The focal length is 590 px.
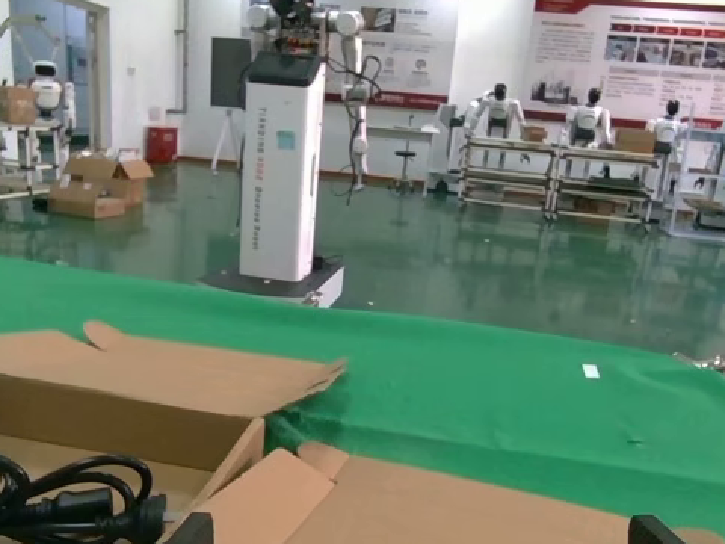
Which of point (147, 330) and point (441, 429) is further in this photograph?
point (147, 330)

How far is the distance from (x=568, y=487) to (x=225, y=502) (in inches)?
11.08

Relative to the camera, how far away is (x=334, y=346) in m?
0.718

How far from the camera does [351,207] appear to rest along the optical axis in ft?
18.462

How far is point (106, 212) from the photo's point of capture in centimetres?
475.9

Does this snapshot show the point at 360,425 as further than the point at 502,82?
No

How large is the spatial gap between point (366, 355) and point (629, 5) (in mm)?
6531

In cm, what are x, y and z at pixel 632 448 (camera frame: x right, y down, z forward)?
(25.1, 16.4, 53.9)

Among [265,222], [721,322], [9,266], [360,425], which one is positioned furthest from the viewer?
[721,322]

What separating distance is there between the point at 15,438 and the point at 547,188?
237.21 inches

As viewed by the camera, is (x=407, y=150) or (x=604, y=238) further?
(x=407, y=150)

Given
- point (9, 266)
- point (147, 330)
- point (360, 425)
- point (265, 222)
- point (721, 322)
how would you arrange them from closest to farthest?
point (360, 425)
point (147, 330)
point (9, 266)
point (265, 222)
point (721, 322)

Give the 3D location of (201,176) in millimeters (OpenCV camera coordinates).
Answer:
(-1779, -1062, 6624)

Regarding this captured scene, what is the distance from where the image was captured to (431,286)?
368.9 centimetres

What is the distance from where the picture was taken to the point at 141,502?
365 millimetres

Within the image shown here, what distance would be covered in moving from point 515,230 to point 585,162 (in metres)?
1.281

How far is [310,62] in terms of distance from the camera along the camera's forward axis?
2.542m

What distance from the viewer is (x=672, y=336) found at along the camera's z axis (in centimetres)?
313.5

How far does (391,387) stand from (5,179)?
523.6 cm

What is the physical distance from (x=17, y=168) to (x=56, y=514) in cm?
546.0

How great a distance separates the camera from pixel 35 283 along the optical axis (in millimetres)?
848

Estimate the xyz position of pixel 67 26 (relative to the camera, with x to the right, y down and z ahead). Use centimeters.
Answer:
(-290.1, -241.4, 588.3)

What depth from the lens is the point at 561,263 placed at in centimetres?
443.2
